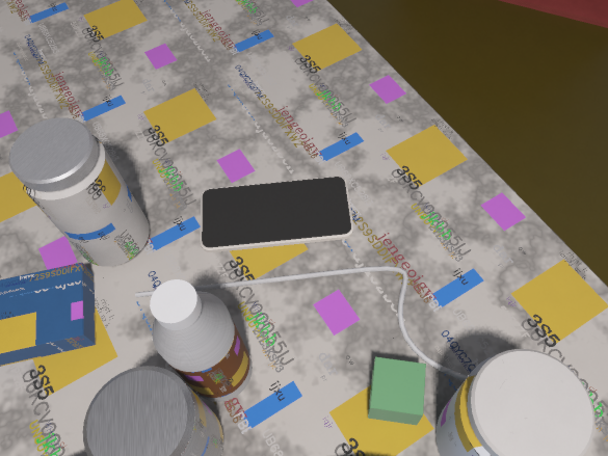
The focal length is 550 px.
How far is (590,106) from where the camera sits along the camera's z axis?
4.677 ft

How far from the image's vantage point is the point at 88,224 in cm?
47.3

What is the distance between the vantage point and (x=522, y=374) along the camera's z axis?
34.1 centimetres

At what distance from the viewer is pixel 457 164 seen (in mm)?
582

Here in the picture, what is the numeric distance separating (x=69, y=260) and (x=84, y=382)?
0.129m

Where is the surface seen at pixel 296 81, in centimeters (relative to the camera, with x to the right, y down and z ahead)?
(-0.9, -17.4, 65.6)

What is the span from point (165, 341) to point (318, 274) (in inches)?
7.44

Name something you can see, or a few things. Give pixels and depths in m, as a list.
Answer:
- jar [516, 423]: 0.327 m
- bottle [200, 341]: 0.368 m
- box [38, 315]: 0.491 m
- can [152, 432]: 0.355 m

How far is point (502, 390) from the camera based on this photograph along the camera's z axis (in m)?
0.337

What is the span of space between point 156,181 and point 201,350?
0.273 metres

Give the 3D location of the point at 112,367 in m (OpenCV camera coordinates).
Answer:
(-0.171, 0.125, 0.493)

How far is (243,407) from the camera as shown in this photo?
0.467 m

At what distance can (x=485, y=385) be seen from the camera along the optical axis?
0.339 metres

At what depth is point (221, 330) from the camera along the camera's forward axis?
380mm

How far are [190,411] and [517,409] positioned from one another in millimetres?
208
